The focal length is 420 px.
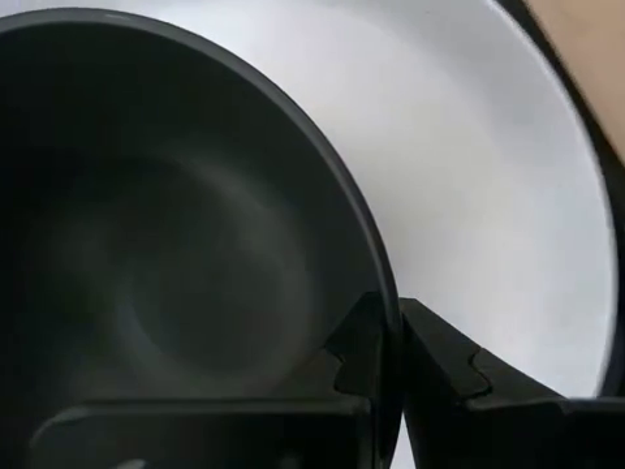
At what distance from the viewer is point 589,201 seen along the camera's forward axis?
0.16 meters

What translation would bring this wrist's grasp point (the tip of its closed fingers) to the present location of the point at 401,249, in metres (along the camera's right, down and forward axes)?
(0.018, -0.014, 0.066)

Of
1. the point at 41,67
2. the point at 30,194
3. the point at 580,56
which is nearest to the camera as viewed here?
the point at 41,67

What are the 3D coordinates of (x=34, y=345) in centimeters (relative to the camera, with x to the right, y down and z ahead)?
(-9.3, 3.7, 14.8)

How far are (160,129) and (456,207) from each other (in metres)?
0.11

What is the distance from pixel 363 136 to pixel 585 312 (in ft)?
0.37

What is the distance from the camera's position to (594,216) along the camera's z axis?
0.515 ft

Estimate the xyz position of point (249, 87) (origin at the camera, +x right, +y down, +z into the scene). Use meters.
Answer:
(-0.015, -0.035, 0.102)

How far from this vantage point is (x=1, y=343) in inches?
5.69

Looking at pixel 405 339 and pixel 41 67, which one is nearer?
pixel 405 339

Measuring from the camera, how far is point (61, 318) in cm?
15.2

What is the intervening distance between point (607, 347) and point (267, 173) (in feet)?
0.49

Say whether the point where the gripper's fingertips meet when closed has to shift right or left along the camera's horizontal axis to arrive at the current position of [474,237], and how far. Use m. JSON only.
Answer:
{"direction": "right", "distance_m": 0.044}

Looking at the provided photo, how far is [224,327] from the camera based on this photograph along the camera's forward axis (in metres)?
0.15

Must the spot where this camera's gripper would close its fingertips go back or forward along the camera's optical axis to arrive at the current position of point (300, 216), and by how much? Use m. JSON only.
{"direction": "forward", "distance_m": 0.022}

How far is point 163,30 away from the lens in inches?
3.67

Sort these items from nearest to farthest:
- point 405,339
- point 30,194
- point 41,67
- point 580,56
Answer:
point 405,339
point 41,67
point 30,194
point 580,56

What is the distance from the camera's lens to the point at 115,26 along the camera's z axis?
0.10 meters

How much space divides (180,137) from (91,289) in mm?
65

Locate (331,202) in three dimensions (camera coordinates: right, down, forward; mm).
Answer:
(5, -9, 116)

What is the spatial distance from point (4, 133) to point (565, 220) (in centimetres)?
19.0

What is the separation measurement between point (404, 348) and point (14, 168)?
0.415ft

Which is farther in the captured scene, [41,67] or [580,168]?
[580,168]

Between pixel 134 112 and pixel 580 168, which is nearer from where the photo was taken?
pixel 134 112

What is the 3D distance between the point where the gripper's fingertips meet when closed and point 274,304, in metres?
0.05

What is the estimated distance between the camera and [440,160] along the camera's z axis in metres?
0.16

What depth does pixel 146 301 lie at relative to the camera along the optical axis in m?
0.15
